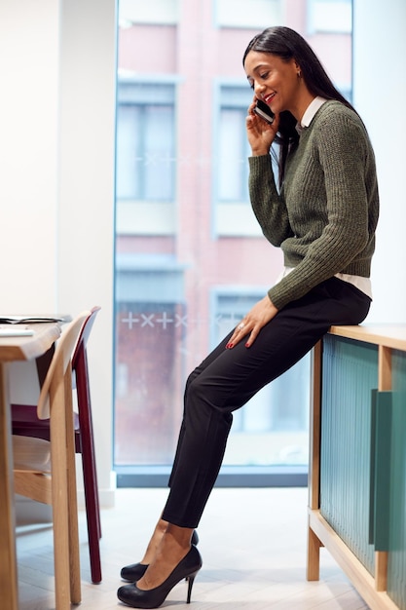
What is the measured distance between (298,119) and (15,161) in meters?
1.24

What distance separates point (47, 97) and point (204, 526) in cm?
170

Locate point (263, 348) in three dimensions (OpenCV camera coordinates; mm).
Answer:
(158, 113, 2107)

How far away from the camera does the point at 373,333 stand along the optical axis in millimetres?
1762

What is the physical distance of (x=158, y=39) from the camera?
3.58 m

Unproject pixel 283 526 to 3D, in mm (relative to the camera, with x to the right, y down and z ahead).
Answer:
(296, 813, 2961)

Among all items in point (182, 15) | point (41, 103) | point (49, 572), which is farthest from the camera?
point (182, 15)

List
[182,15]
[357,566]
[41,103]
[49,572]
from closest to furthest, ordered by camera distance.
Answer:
[357,566] < [49,572] < [41,103] < [182,15]

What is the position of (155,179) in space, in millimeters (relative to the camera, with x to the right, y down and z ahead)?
(-214, -562, 3623)

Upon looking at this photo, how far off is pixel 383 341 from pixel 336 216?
443mm

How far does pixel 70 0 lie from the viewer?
3.29 metres

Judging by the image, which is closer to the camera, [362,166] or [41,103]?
[362,166]

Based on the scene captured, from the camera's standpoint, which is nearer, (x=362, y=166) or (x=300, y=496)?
(x=362, y=166)

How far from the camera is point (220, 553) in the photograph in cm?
263

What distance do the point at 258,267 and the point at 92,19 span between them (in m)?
1.27

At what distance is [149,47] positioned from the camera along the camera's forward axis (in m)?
3.58

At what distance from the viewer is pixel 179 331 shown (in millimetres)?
3654

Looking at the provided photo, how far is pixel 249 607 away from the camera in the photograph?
85.0 inches

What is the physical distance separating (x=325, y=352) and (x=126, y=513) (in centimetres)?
129

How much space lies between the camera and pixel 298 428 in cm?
373

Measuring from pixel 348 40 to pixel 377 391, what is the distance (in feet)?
7.96

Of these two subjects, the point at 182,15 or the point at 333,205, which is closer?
the point at 333,205

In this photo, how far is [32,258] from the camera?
3.04 metres
